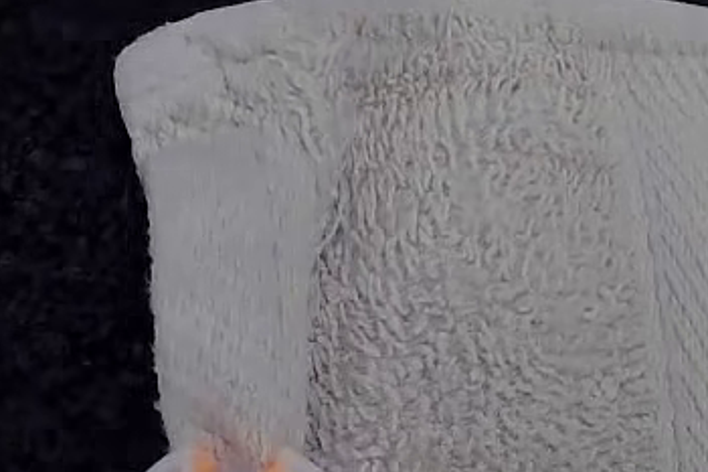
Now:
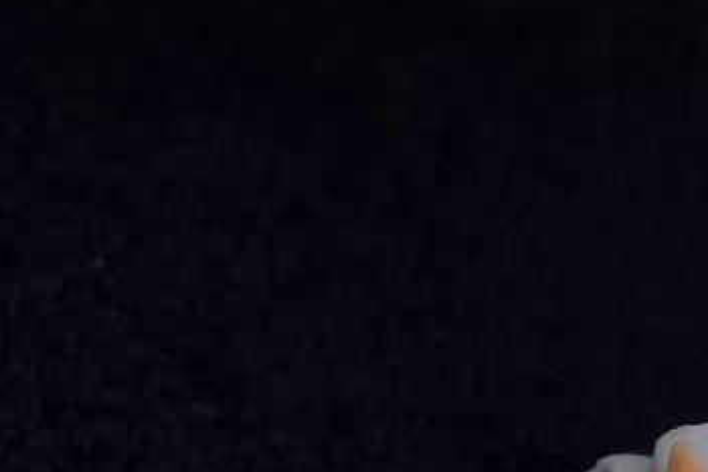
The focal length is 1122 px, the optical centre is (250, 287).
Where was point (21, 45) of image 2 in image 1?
out of view
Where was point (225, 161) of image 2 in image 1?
out of view
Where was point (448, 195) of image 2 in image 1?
out of view
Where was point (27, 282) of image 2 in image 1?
out of view
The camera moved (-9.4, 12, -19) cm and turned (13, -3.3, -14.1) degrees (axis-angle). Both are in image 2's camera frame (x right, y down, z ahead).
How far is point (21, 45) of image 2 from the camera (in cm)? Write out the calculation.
Match in image 1: out of view, so can't triangulate
Estimated depth ≈ 26.8 cm
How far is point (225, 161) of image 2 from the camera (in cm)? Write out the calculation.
Match in image 1: out of view, so can't triangulate
Estimated depth ≈ 25.8 cm
